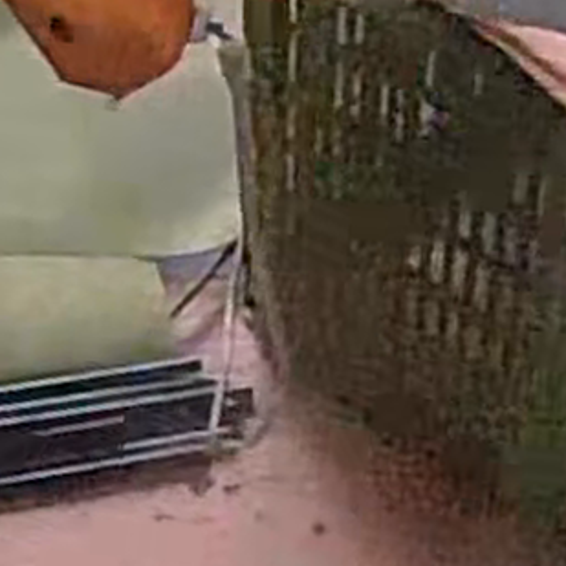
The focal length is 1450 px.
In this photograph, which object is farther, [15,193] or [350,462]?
[15,193]

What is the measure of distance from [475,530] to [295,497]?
12.3 centimetres

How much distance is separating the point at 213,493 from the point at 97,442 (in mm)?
88

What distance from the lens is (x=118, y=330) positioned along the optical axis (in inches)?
41.87

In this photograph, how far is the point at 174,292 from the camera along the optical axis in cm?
105.9

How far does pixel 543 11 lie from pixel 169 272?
0.672m

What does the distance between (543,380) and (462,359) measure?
53 mm

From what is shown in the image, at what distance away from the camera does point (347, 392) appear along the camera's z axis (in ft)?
2.962

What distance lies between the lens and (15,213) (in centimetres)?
106.9

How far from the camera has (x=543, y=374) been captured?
849 mm

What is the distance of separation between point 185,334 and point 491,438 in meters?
0.286

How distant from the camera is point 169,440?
95.8 cm

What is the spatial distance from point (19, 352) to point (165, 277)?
0.398 feet

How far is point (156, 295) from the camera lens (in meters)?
1.060

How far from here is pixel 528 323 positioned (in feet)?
2.805

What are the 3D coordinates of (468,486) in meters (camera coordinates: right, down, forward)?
(0.110, 0.121, 0.866)

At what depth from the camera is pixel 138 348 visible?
1066 mm

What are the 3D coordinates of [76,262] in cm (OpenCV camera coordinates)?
(-15.1, -1.5, 105.6)

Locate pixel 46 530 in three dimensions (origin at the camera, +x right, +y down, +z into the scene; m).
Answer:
(-0.152, 0.159, 0.922)

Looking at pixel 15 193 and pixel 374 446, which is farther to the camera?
pixel 15 193
